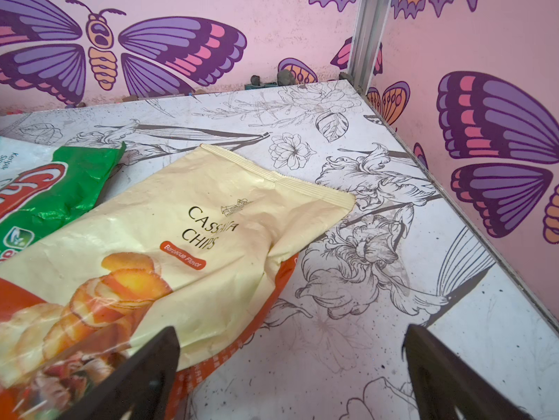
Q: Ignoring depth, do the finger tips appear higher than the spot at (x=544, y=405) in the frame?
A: yes
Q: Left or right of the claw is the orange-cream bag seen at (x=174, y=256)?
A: left
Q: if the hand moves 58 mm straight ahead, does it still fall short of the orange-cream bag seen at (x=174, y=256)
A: yes
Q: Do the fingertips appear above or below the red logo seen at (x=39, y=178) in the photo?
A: below
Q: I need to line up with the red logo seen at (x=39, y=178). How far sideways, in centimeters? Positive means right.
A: -25.7
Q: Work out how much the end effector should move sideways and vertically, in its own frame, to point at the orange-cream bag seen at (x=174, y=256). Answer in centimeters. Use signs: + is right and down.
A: [-9.2, 2.5]
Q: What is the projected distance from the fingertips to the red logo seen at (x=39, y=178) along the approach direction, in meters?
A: 0.158
